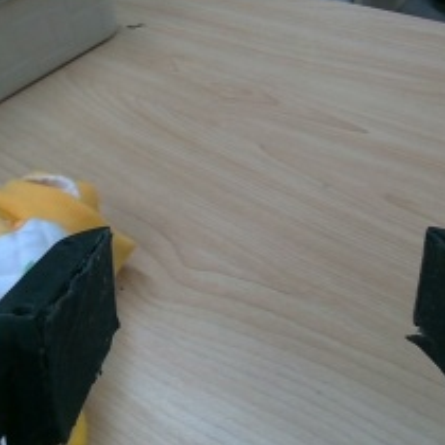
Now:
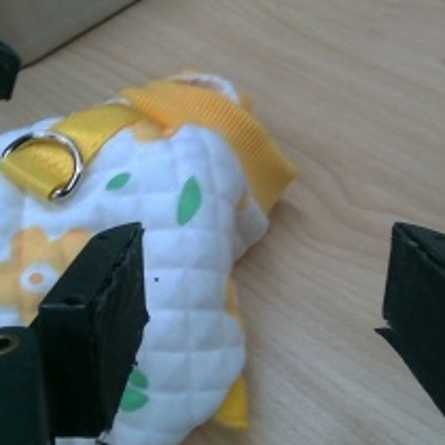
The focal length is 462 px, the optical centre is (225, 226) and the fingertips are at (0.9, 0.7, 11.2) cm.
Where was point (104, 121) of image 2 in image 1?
out of view
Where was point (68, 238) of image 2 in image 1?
out of view
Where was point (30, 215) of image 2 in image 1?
out of view
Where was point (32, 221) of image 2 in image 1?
out of view
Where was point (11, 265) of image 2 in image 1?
out of view
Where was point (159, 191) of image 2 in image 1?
[6, 274]
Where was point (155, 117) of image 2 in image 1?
[9, 212]
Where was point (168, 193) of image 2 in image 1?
[13, 275]
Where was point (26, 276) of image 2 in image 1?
out of view
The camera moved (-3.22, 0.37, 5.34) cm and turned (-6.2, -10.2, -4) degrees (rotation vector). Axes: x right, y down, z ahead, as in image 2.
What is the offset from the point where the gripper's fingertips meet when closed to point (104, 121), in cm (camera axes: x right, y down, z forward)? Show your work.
In image 1: out of view, so can't triangulate
Depth ≈ 14.7 cm
Right of the camera = (x - centre x) * depth / focal length = (104 - 225) * 14.7 / 462 = -3.8 cm
Down from the camera = (y - centre y) * depth / focal length = (121 - 226) * 14.7 / 462 = -3.3 cm
From the fingertips = (right, down, depth) - fingertips = (-3.8, -3.3, 14.7) - (0.9, 0.7, 11.2) = (-4.7, -4.0, 3.5) cm
If I closed now, would that point be between the fingertips? no
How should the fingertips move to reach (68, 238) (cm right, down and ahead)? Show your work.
In image 1: out of view, so can't triangulate
Depth ≈ 12.7 cm
Right of the camera = (x - centre x) * depth / focal length = (68 - 225) * 12.7 / 462 = -4.3 cm
Down from the camera = (y - centre y) * depth / focal length = (238 - 226) * 12.7 / 462 = 0.3 cm
From the fingertips = (right, down, depth) - fingertips = (-4.3, 0.3, 12.7) - (0.9, 0.7, 11.2) = (-5.2, -0.4, 1.5) cm
If I closed now, would that point be between the fingertips? no
